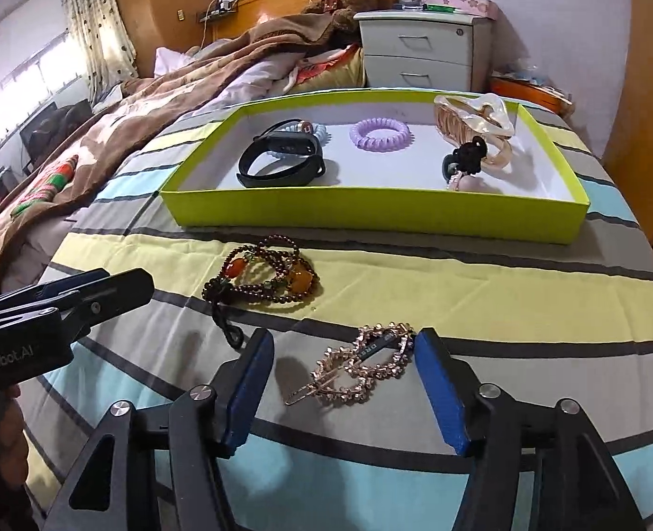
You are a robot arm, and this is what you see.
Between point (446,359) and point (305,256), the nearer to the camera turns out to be point (446,359).
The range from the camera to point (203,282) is 16.5 centimeters.
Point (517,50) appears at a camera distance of 75.9 centimeters.
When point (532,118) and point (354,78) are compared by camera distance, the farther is point (354,78).
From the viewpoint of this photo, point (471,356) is 11.1 centimeters away.
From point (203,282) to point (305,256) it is 6.4 centimeters.
